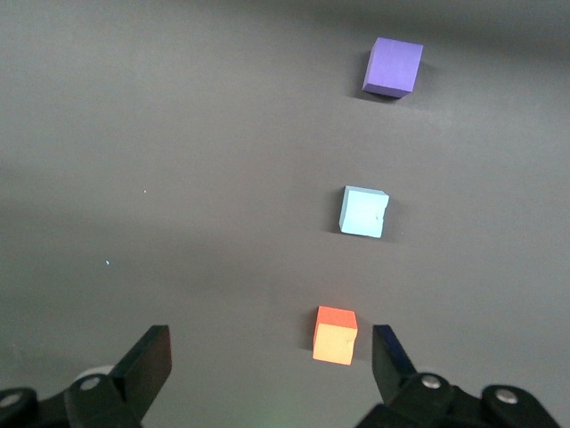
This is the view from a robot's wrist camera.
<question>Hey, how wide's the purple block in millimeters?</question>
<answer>63</answer>
